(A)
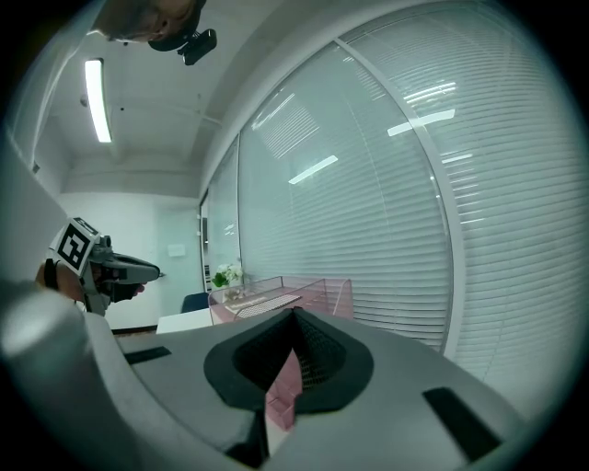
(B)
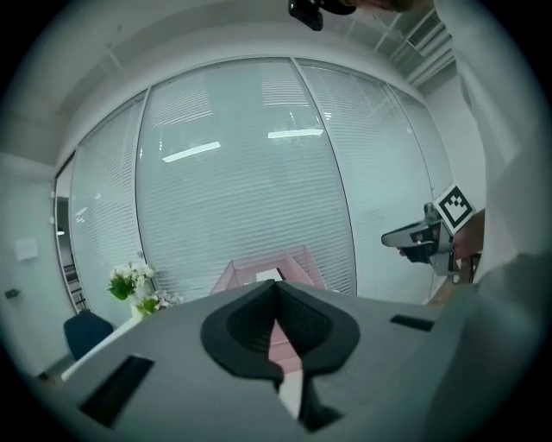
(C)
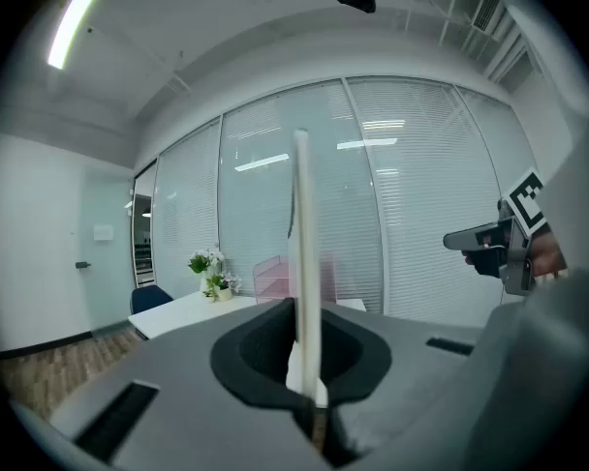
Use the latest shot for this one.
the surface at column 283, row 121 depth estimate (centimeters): 89.7
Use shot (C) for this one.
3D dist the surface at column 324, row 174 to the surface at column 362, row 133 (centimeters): 37.5
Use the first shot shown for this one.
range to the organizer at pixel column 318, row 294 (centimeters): 41.5
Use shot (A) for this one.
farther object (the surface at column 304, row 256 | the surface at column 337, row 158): surface at column 304, row 256
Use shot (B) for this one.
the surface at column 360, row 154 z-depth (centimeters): 63.3
